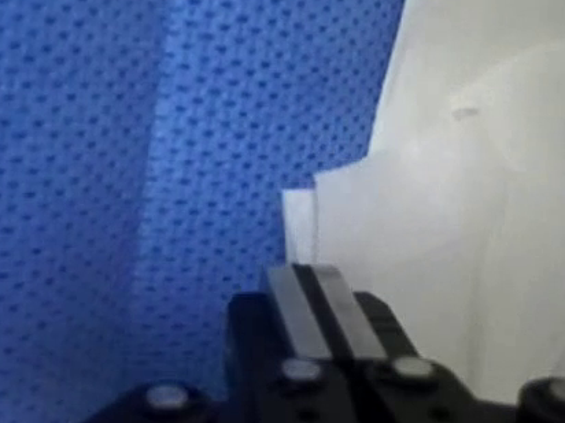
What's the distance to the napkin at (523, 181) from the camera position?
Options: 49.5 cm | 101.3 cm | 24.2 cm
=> 24.2 cm
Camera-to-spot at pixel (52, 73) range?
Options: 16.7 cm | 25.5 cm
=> 16.7 cm
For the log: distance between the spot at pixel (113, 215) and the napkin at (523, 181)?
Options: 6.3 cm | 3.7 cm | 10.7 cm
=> 10.7 cm
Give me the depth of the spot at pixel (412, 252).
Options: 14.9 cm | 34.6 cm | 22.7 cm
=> 22.7 cm
